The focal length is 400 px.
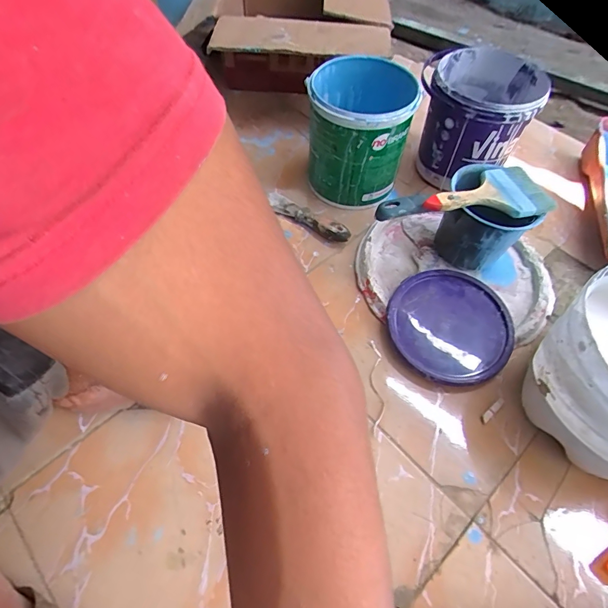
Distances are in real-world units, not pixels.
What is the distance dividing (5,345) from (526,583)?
55.7 centimetres

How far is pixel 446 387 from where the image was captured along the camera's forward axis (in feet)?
1.839

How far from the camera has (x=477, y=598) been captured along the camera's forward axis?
44.1 centimetres

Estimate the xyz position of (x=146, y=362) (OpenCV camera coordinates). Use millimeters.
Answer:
(-49, 18, 123)

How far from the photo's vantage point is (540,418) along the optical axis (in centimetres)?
49.7

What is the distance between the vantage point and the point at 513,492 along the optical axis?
0.499 m

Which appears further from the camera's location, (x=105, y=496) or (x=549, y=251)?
(x=549, y=251)

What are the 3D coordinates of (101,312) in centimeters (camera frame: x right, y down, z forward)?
(-5.7, 0.2, 11.2)

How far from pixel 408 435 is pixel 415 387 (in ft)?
0.233

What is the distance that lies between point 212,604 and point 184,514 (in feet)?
0.318

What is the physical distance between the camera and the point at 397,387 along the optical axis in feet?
1.880

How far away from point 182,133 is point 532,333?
2.056 feet

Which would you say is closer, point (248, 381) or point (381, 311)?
point (248, 381)

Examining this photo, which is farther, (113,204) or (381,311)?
(381,311)

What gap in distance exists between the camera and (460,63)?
0.755 metres

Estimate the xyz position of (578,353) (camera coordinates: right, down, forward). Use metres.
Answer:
(0.291, 0.052, 0.422)

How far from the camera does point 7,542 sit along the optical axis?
45.9 cm

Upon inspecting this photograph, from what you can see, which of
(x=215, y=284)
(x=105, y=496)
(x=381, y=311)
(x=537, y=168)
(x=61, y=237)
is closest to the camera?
(x=61, y=237)

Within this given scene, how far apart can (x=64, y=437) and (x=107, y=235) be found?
519mm

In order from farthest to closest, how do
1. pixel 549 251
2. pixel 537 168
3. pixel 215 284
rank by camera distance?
pixel 537 168 → pixel 549 251 → pixel 215 284

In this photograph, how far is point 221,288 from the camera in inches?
5.14

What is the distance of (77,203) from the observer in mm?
104
